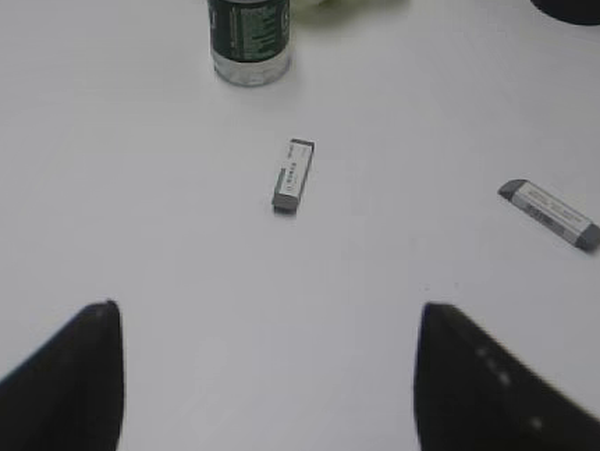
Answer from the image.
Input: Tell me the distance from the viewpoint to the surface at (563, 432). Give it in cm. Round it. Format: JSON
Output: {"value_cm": 8}
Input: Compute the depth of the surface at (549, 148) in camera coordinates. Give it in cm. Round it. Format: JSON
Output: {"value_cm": 48}
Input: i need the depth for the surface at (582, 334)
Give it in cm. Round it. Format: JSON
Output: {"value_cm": 39}
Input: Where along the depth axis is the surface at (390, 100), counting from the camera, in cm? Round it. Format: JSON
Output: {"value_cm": 50}
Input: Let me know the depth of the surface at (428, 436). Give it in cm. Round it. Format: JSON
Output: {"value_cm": 12}
